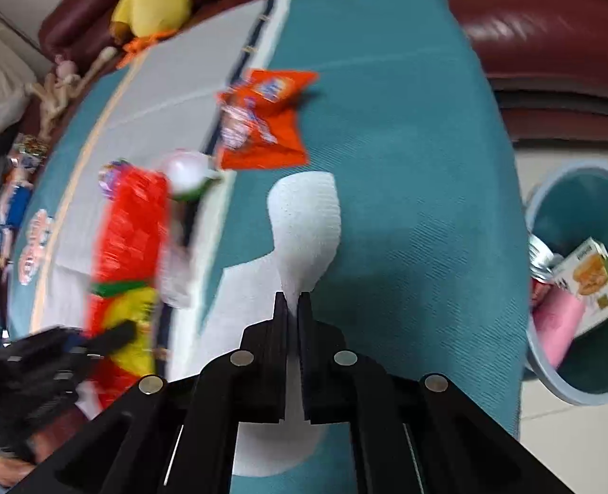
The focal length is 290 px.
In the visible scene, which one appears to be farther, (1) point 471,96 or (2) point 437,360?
(1) point 471,96

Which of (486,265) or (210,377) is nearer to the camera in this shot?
(210,377)

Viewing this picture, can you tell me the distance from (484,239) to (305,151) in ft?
0.474

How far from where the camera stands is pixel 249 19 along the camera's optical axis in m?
0.343

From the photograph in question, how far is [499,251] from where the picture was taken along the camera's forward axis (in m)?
0.144

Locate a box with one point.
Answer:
[592,286]

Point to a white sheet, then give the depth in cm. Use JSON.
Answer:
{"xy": [307, 218], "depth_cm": 13.1}

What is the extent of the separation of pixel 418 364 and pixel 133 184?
0.724 feet

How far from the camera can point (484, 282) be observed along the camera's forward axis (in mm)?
144

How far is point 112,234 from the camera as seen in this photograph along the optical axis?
172 millimetres

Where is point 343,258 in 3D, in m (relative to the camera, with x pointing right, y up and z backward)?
(0.025, -0.007, -0.181)

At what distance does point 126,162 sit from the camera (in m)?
0.316

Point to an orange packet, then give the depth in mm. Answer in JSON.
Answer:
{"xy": [259, 123], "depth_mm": 202}

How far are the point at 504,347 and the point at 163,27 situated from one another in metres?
0.934

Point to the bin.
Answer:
(600,390)

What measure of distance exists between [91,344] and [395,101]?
0.282 m

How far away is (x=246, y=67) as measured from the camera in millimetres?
291

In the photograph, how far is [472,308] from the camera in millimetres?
143

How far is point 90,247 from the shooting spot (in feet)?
0.964

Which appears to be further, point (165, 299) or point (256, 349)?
point (165, 299)

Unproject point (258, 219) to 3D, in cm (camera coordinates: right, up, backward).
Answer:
(-3.4, 2.1, -21.4)
